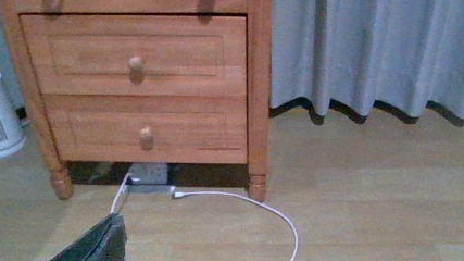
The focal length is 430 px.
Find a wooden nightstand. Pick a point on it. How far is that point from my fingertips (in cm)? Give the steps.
Where the fingertips would meet: at (296, 230), depth ≈ 10.0 cm
Wooden nightstand: at (138, 46), depth ≈ 74.0 cm
Forward = object depth - fingertip depth = 74.0 - 10.0 = 64.0 cm
Right of the fingertips ≈ -22.0 cm
Down from the fingertips ≈ -17.1 cm
Straight-line distance = √(forward² + right² + down²) = √(64.0² + (-22.0)² + (-17.1)²) = 69.8 cm
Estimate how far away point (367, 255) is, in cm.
81.7
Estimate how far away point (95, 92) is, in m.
0.79
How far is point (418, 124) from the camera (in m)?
1.21
